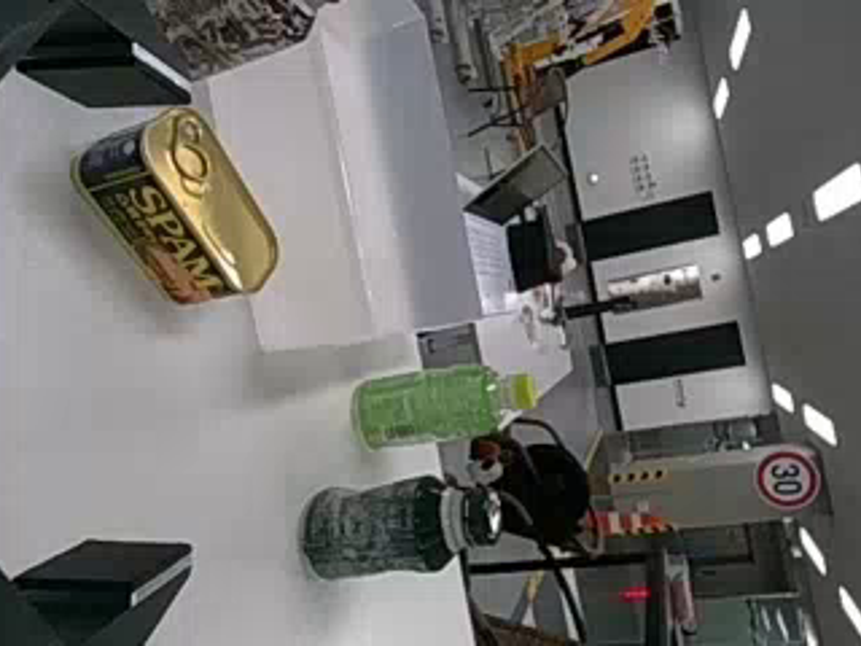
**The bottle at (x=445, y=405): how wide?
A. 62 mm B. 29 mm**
A

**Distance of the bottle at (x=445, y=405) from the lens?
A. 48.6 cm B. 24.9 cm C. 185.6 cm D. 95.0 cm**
A

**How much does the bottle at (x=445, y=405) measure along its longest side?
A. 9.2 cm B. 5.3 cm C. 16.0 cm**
C

